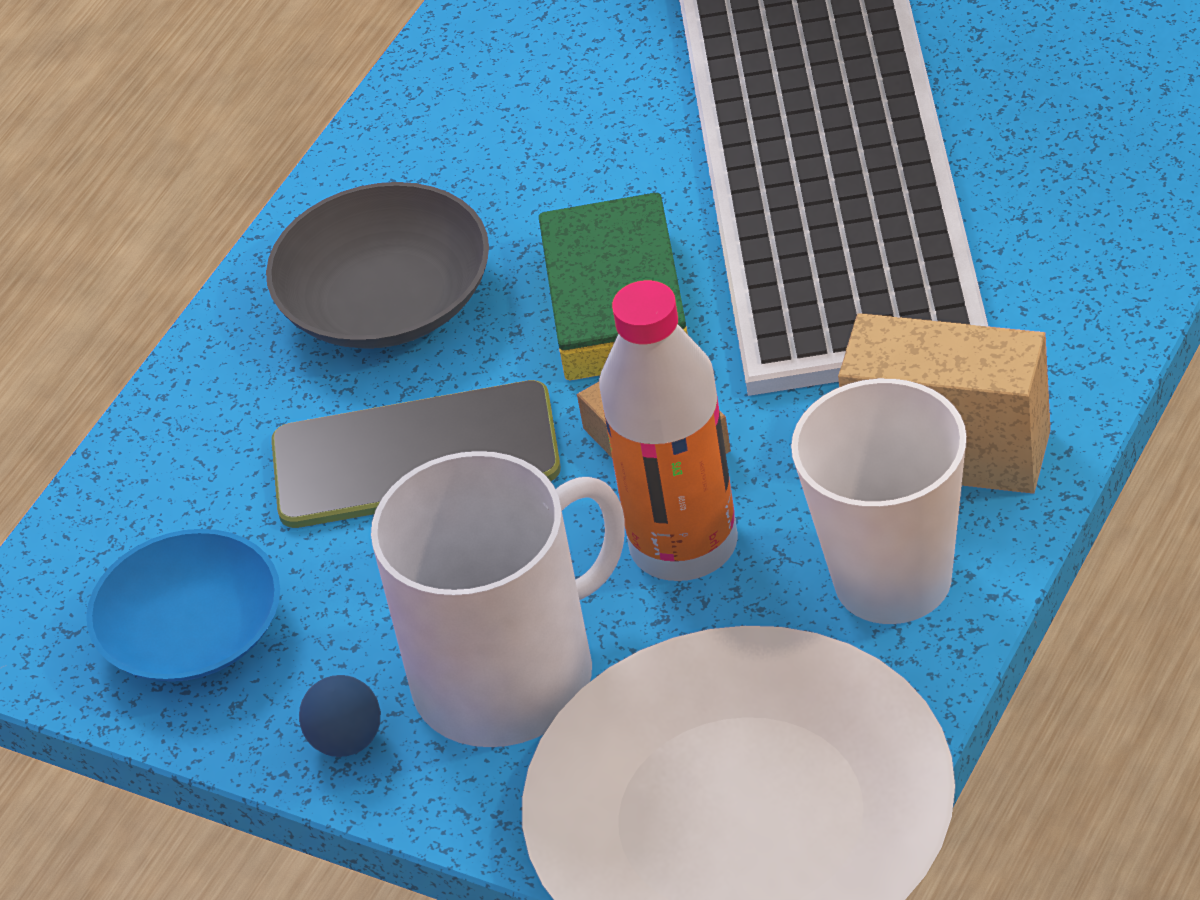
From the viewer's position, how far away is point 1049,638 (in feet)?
9.169

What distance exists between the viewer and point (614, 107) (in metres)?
2.066

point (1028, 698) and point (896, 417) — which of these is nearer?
point (896, 417)

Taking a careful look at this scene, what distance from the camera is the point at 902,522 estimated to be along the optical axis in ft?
5.606

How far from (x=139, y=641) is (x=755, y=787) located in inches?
13.11

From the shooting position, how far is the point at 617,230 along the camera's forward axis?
1.952 m

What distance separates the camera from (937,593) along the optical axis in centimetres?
177.2

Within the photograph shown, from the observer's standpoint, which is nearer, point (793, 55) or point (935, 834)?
point (935, 834)

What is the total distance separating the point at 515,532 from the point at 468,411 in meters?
0.150

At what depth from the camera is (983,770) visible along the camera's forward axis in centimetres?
271.6

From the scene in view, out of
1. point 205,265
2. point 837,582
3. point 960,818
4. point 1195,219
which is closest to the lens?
point 837,582

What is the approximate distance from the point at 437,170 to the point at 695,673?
42.1cm

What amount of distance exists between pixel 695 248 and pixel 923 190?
0.421 feet

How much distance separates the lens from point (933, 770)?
5.544 ft

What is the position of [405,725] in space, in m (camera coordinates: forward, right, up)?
(1.773, -0.095, -0.135)

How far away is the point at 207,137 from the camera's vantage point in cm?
332.7

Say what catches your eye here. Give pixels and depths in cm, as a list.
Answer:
- box (972,382): 178.2 cm
- keyboard (825,178): 198.1 cm

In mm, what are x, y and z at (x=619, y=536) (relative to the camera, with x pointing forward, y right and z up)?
(1770, 10, -42)
